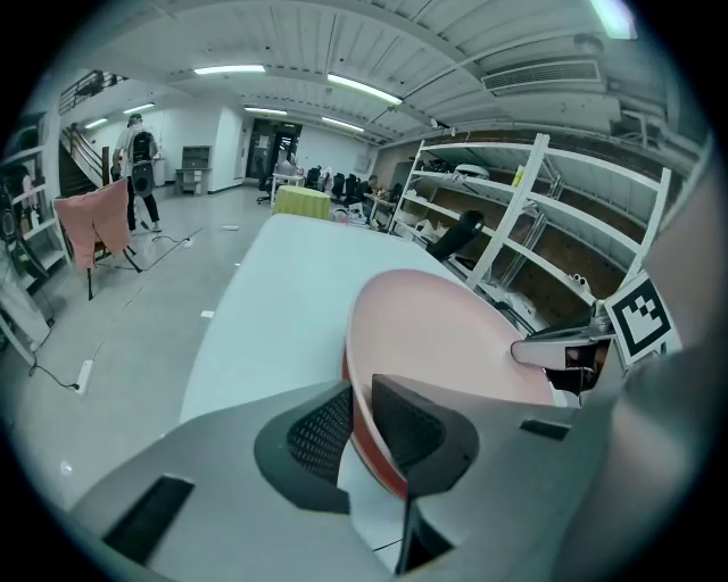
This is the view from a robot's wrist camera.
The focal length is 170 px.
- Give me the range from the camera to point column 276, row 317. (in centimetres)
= 21
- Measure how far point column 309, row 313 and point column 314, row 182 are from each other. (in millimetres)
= 6457
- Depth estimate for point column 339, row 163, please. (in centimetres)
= 518
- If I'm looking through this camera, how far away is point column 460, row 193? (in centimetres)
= 227
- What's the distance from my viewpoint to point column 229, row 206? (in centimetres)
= 293
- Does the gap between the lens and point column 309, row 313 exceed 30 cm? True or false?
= False.
